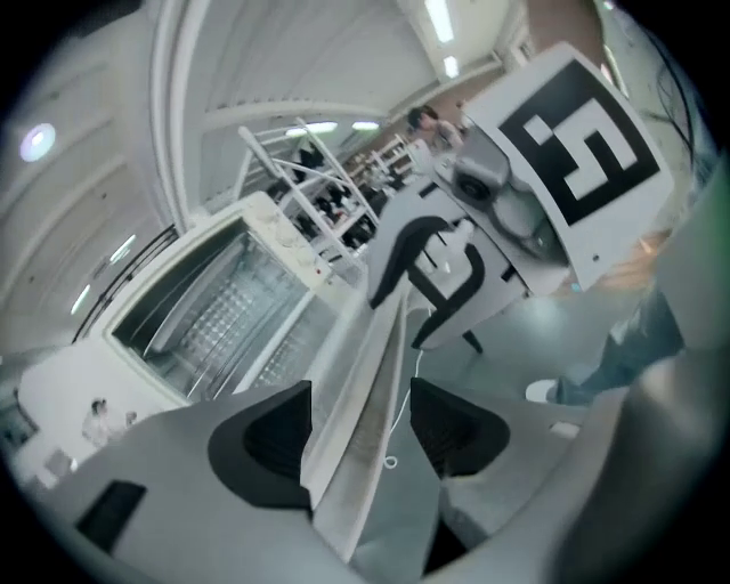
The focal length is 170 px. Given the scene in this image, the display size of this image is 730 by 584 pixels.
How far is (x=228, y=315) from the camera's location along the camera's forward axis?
42.9 cm

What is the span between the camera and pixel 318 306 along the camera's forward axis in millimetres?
361

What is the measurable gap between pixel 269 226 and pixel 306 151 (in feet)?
5.195

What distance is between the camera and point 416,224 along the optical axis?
12.4cm

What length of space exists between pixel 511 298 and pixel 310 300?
342 mm

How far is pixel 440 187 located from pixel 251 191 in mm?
1972

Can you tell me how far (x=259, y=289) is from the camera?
48.2 cm

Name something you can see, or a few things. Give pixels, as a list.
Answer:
- white wire rack (307,171)
- white toaster oven (69,399)

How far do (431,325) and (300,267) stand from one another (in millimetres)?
310

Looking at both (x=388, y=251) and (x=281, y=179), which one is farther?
(x=281, y=179)

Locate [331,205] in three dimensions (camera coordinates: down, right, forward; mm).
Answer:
(-932, -340, 1687)

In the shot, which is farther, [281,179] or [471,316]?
[281,179]

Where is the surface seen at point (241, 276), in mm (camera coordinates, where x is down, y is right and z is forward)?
(-53, -373, 461)

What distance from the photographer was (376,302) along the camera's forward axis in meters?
0.150

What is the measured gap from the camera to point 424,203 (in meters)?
0.118

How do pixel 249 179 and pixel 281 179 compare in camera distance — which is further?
pixel 249 179

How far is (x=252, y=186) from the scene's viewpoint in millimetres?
1318

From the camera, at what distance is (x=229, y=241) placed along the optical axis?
0.298 metres
